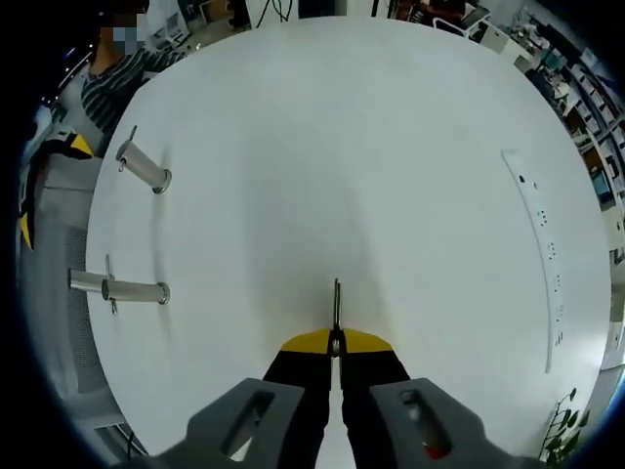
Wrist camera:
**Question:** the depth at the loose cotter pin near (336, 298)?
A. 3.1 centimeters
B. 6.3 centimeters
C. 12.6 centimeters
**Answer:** C

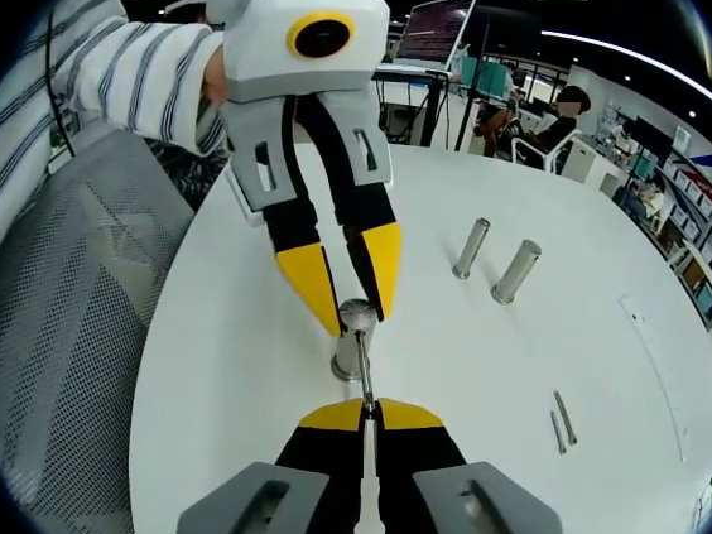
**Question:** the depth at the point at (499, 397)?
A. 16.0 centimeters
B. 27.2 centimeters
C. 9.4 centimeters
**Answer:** A

